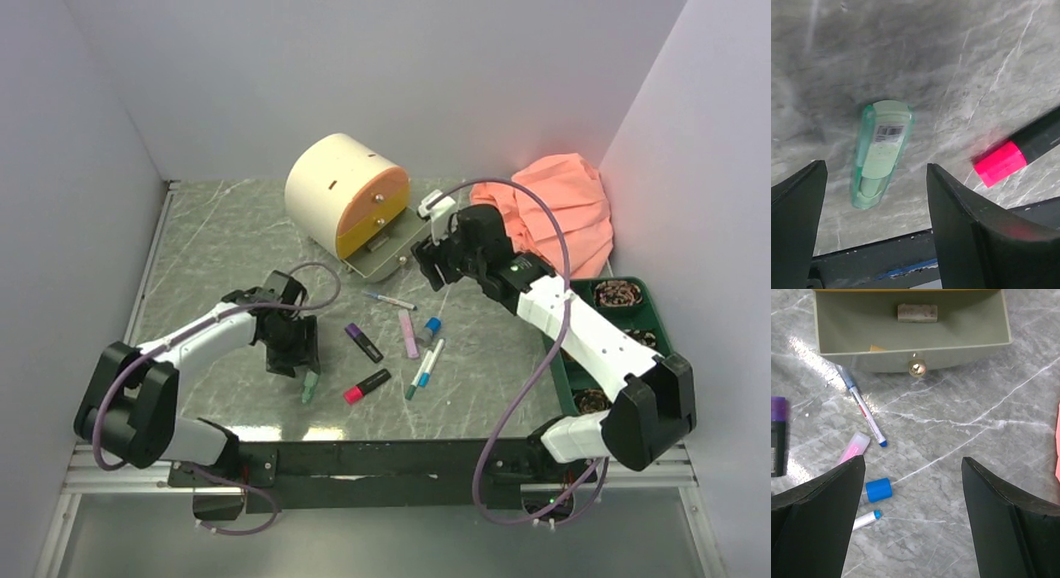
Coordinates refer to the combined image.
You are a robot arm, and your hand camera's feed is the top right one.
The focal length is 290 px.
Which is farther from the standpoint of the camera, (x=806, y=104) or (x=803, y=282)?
(x=806, y=104)

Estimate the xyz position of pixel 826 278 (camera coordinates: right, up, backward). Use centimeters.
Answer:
(-8.5, -12.8, -27.4)

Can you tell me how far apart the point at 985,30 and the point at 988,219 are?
9.9 cm

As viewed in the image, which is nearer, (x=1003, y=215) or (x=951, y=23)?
(x=1003, y=215)

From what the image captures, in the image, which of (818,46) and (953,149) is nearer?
(818,46)

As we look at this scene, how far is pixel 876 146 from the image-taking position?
0.15m

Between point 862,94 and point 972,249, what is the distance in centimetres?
9.6

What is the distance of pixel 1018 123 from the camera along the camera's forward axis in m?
0.20

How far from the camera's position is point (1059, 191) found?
0.31 metres

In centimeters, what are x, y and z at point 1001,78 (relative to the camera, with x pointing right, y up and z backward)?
(4.8, 3.8, -16.9)

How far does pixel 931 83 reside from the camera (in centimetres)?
15.4

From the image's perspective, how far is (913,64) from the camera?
142 mm

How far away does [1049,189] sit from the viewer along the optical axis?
0.975ft

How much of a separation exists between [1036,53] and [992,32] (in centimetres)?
3.5

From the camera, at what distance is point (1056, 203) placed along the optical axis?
1.058 feet

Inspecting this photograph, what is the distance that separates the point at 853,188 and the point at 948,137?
69mm

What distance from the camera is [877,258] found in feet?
0.92
